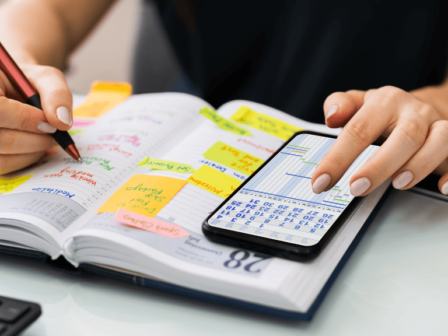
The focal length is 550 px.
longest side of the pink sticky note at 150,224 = 5.0 cm
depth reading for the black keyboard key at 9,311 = 30.3 cm
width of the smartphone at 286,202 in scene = 7.2 cm
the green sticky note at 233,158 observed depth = 44.6 cm
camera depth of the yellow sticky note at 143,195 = 39.1 cm
